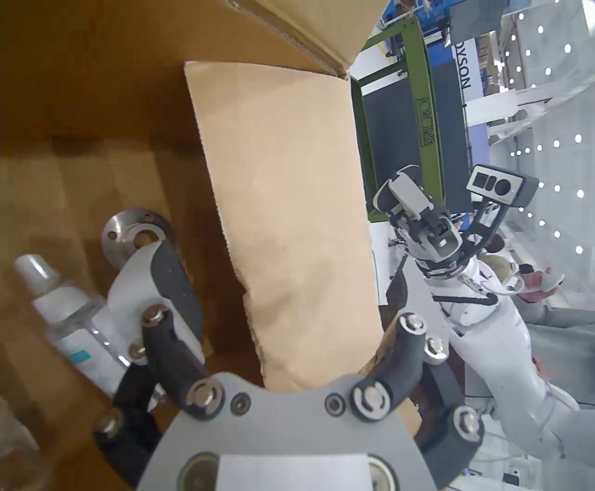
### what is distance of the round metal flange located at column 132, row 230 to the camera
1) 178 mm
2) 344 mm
1) 178 mm

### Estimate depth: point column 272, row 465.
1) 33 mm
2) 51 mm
2) 51 mm

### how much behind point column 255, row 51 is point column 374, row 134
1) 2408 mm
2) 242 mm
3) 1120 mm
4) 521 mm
3) 1120 mm

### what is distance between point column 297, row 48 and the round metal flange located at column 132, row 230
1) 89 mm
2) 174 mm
2) 174 mm

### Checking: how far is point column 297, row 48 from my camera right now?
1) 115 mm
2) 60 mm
1) 115 mm

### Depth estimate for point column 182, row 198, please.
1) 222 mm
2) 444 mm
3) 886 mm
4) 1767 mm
1) 222 mm

